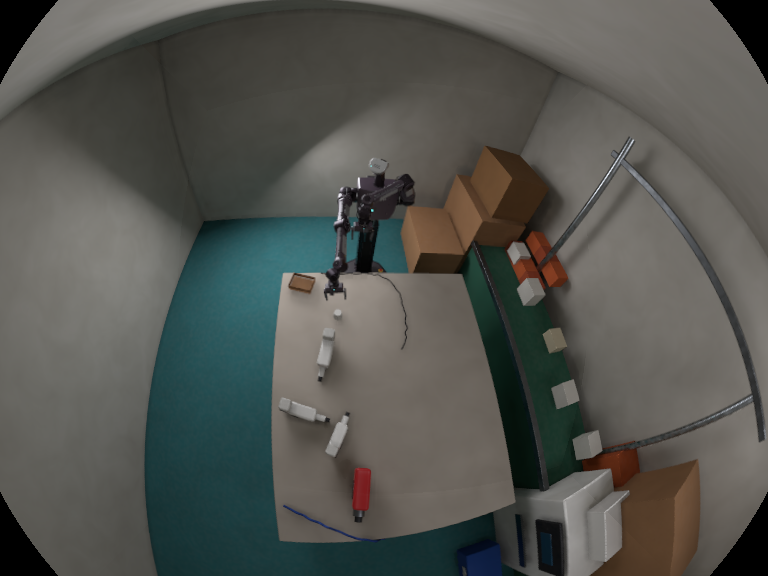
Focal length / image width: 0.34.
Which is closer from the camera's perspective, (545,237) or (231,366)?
(231,366)

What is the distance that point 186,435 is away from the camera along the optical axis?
168.6 cm

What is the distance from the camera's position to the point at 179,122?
192.4 cm

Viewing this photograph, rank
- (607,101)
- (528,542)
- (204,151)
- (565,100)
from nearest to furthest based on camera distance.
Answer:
(528,542)
(607,101)
(565,100)
(204,151)

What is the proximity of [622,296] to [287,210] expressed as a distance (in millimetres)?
3993

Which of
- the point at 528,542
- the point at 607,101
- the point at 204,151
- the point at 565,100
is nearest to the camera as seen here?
the point at 528,542

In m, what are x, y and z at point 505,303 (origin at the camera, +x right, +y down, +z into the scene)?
(1.182, 0.151, 2.362)

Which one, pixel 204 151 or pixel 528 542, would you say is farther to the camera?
pixel 204 151

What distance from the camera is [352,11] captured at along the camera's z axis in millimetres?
1410

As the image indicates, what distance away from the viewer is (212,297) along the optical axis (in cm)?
255.4

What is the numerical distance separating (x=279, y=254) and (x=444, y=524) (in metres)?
3.157

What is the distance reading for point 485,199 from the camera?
262.3 centimetres

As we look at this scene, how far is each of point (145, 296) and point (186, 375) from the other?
0.925 metres

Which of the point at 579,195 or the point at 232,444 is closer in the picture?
the point at 232,444

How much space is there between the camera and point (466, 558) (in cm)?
127.0

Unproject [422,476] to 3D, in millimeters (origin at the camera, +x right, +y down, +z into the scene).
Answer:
(237, 1160, 1312)

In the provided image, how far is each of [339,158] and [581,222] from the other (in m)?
2.769

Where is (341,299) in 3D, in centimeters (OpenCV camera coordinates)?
(-32.0, 8.7, 195.8)

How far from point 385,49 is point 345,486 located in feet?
11.534

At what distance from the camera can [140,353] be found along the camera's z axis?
1.747 m

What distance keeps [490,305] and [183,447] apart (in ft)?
10.882

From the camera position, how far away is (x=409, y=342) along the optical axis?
6.034ft

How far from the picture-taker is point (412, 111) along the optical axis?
7.860 ft
